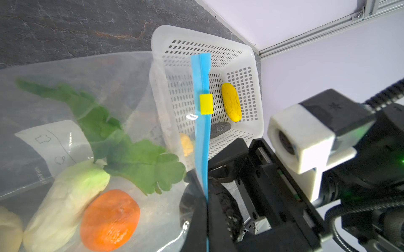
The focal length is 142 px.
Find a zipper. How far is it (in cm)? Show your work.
Position in the image: (202, 141)
Edge pixels: (200, 54), (204, 197)
Apparent size = √((204 - 200)² + (197 - 54)²) = 143 px
Actual size ≈ 8.5 cm
Distance = focal length · actual size / apparent size = 142 · 8.5 / 143 = 8.4 cm
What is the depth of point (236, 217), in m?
0.12
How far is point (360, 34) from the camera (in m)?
0.55
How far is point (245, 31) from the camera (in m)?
0.60
